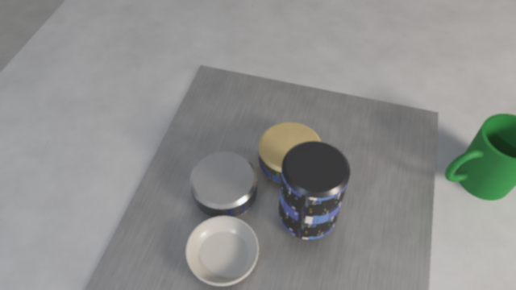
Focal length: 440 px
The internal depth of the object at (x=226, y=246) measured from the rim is 1.7 cm.
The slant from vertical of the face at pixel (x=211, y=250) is 90 degrees.
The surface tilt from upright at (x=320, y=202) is 0 degrees.
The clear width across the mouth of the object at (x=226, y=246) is 8.1 cm.
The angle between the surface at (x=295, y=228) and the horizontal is 90 degrees.
